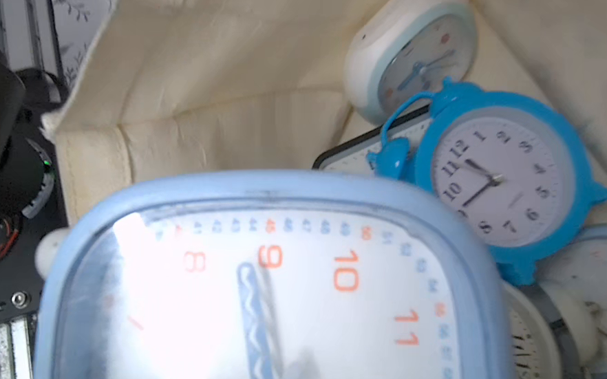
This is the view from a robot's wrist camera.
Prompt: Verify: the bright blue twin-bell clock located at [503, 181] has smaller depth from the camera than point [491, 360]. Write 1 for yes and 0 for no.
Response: 0

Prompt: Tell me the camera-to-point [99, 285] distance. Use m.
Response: roughly 0.087 meters

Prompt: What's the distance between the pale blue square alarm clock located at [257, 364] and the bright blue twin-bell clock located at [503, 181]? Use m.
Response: roughly 0.259 meters

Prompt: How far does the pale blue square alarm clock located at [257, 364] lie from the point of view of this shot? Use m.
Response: roughly 0.086 meters

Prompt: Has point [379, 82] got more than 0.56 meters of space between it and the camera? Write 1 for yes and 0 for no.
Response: 0

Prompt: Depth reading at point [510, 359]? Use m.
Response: roughly 0.084 meters

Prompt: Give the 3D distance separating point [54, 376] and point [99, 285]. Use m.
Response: roughly 0.017 meters

